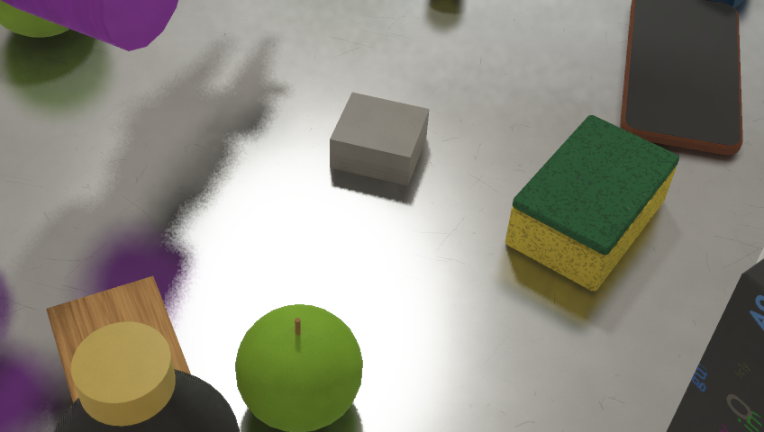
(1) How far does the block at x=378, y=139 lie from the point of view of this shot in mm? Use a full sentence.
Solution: From the viewpoint of this photo, the block at x=378, y=139 is 600 mm away.
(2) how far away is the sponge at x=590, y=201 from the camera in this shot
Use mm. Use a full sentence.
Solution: The sponge at x=590, y=201 has a depth from the camera of 552 mm.
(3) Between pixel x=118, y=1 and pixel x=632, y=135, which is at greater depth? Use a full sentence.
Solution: Of pixel x=118, y=1 and pixel x=632, y=135, the one sitting further away is pixel x=632, y=135.
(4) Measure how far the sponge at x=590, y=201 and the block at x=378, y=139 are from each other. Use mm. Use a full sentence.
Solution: The direct distance between the sponge at x=590, y=201 and the block at x=378, y=139 works out to 131 mm.
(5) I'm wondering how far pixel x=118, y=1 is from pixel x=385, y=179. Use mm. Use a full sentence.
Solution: The direct distance between pixel x=385, y=179 and pixel x=118, y=1 works out to 195 mm.
